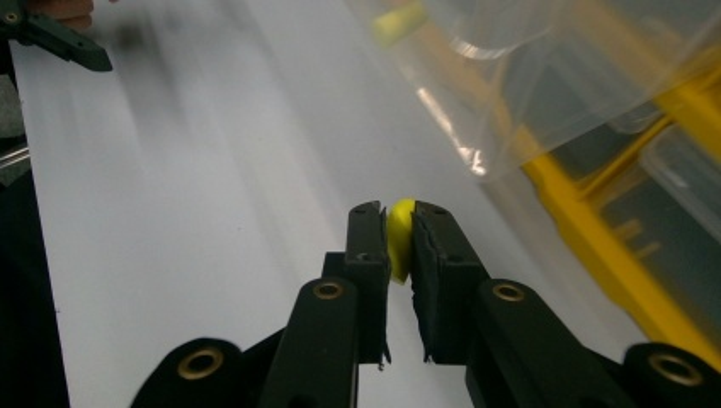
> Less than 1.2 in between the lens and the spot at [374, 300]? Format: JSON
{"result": false}
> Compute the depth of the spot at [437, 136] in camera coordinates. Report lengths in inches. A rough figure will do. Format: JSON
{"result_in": 11}
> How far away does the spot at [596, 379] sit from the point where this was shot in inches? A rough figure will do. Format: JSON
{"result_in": 2}
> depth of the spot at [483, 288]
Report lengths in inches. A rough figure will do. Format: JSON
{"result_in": 3}
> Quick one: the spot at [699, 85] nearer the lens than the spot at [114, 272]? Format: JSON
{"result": true}
